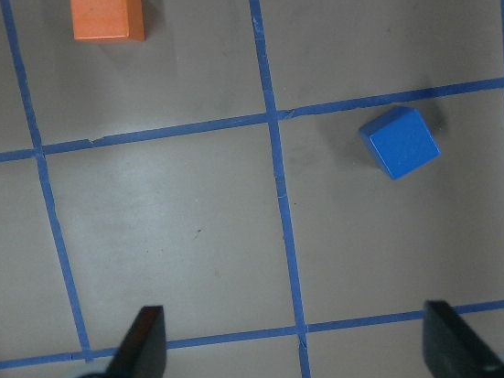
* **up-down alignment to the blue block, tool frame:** Up 2 in.
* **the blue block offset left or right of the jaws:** Right 4 in.
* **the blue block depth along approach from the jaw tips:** 9 in.
